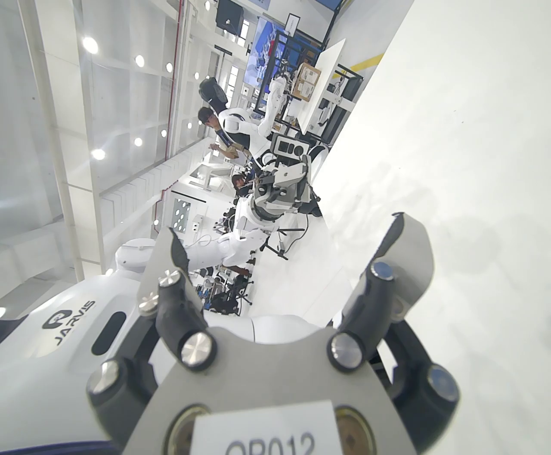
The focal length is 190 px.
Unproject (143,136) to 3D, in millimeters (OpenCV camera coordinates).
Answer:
(-3014, -1574, 3959)

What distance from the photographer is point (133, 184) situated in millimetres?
3740

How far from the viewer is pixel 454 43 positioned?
11.06 inches

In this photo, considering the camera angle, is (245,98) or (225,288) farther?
(245,98)

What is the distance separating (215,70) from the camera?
4.582 meters

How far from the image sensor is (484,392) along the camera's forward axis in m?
0.153

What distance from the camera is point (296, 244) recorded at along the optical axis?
2383mm

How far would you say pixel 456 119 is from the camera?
0.808ft

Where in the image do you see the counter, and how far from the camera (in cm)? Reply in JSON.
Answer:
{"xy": [451, 129], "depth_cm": 24.9}

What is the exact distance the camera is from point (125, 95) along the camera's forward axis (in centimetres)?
330.0

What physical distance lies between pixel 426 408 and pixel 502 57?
1.127 ft

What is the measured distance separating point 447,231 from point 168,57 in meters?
5.638

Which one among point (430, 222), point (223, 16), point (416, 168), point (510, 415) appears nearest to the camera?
point (510, 415)

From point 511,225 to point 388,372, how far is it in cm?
20.2

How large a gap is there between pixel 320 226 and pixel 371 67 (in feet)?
5.656

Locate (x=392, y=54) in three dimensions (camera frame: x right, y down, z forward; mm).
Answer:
(233, -360, 435)

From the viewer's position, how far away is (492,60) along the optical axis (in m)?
0.223

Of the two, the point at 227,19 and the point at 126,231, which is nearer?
the point at 227,19
